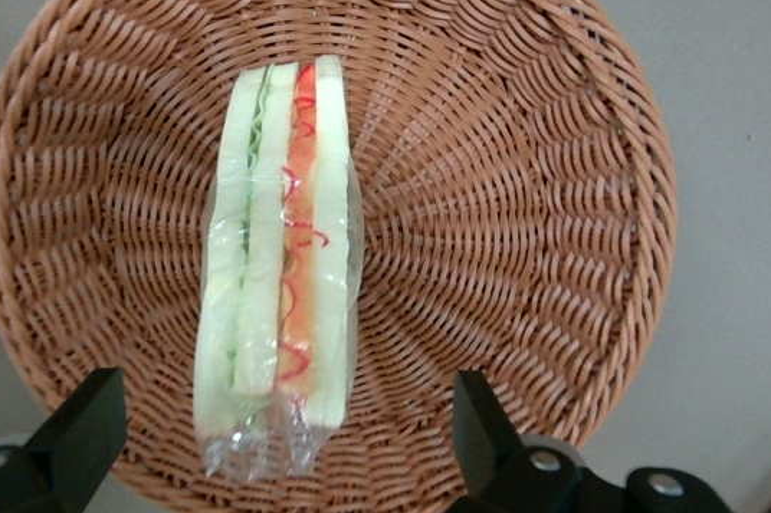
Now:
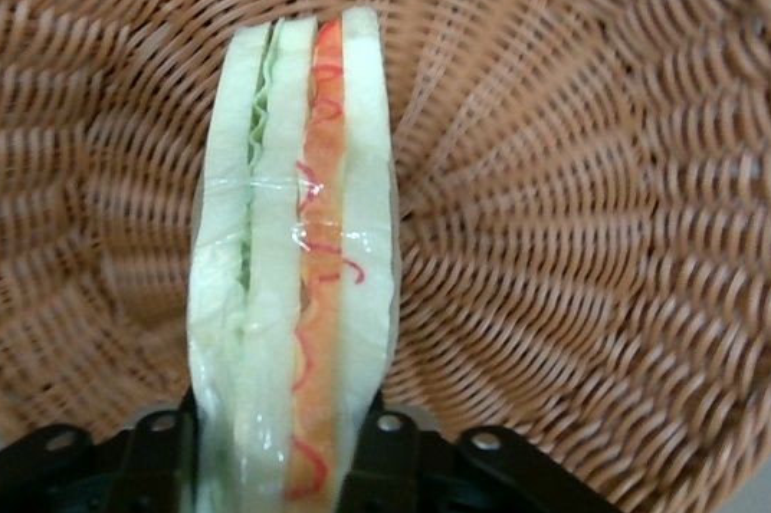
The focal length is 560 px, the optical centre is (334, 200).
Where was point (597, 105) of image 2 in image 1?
[500, 138]
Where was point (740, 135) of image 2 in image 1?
[595, 164]
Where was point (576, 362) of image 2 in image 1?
[490, 337]
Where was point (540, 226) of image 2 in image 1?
[459, 229]
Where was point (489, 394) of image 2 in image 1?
[424, 362]
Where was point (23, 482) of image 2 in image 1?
on the gripper
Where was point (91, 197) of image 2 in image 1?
[109, 202]
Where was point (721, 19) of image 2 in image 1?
[576, 82]
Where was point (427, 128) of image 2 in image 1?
[374, 153]
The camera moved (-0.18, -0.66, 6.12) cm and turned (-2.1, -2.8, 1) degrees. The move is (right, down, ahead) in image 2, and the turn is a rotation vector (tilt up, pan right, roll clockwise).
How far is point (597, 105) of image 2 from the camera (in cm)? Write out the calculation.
Match in image 1: (500, 138)
Lens distortion: small
With the camera's turn undone = (500, 138) rotated by (2.1, 2.8, -1) degrees = (530, 113)
Disparity in x = 530 - 597 = -67 px
Pixels from centre = 530 - 334 = 196 px
Depth = (focal length · move right - pixels from centre · move ahead) / disparity = (560 · (-0.18) - 196 · 6.12) / (-67) = (-100.8 - 1199.52) / (-67) = -1300.32 / (-67) = 19.4 cm
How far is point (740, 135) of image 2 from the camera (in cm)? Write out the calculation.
Match in image 1: (595, 164)
Lens distortion: small
With the camera's turn undone = (595, 164) rotated by (2.1, 2.8, -1) degrees = (629, 137)
Disparity in x = 629 - 740 = -111 px
Pixels from centre = 629 - 334 = 295 px
Depth = (focal length · move right - pixels from centre · move ahead) / disparity = (560 · (-0.18) - 295 · 6.12) / (-111) = (-100.8 - 1805.4) / (-111) = -1906.2 / (-111) = 17.2 cm
